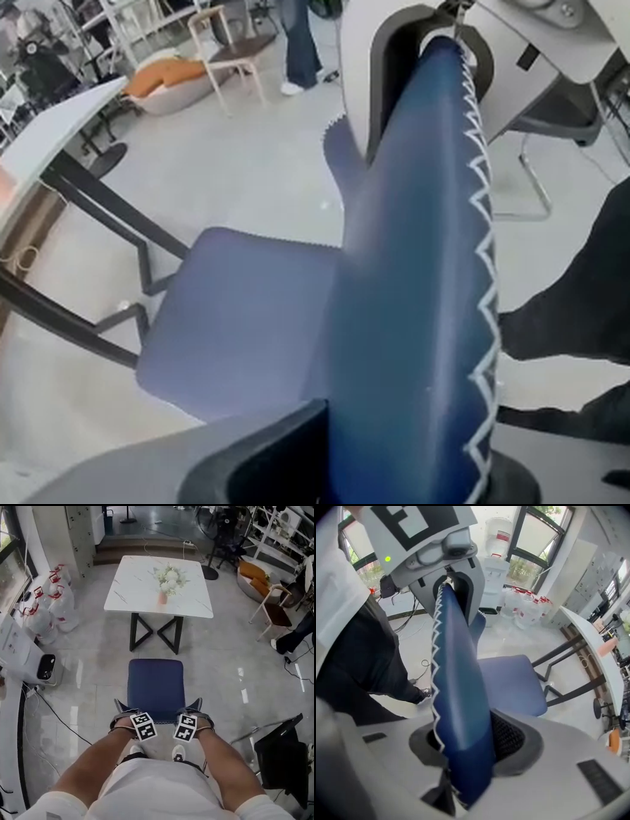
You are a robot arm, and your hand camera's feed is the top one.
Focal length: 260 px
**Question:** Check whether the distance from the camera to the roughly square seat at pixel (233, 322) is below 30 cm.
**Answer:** No

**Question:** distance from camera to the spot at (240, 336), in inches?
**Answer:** 17.7

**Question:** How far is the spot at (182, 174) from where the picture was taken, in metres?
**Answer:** 1.493

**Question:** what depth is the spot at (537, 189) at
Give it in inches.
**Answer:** 40.0

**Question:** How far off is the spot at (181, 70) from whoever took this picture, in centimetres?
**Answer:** 181.7

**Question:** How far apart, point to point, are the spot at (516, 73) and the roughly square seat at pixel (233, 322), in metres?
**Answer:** 0.496

